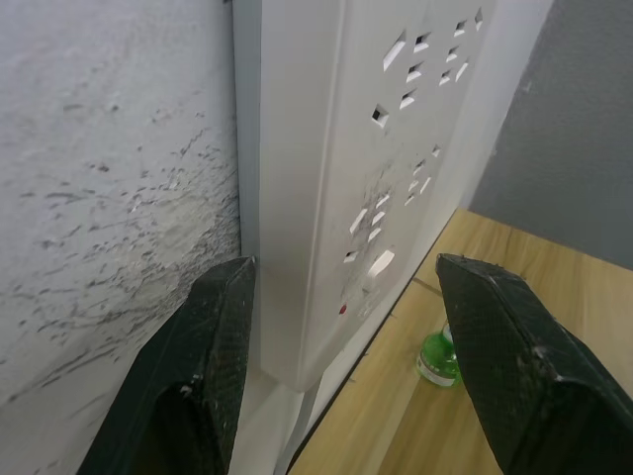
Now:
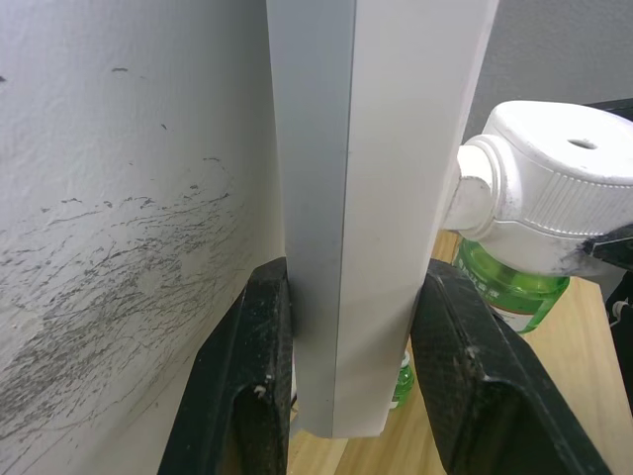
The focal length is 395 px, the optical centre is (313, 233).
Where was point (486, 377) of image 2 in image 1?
on the gripper
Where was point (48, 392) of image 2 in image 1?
moved
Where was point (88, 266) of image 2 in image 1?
moved
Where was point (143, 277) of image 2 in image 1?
moved
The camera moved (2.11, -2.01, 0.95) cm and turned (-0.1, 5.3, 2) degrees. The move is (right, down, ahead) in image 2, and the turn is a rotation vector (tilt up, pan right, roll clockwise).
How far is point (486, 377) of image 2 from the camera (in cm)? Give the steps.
In image 1: it moves with the camera, so can't triangulate
Estimated depth ≈ 5.9 cm
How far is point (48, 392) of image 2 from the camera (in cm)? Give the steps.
In image 1: it moved, so can't triangulate
Estimated depth ≈ 8.8 cm
